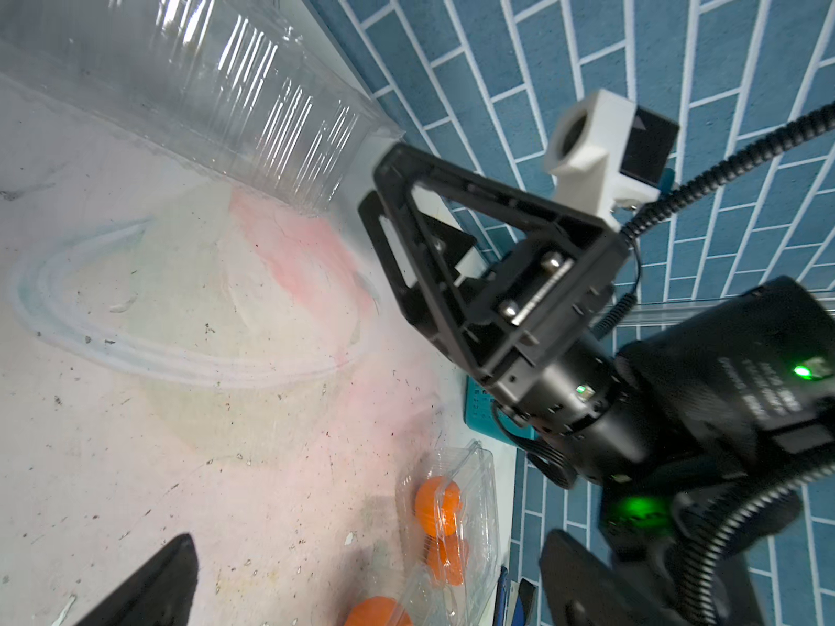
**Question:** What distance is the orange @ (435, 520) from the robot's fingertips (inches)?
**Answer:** About 13.2 inches.

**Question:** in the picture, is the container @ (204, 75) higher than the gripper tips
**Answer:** Yes.

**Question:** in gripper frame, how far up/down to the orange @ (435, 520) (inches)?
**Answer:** It's 10.2 inches down.

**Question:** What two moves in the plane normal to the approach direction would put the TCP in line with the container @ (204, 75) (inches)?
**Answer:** Shift it 4.2 inches left and 5.0 inches up.

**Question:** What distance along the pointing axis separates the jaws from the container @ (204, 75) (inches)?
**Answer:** It's 8.3 inches.

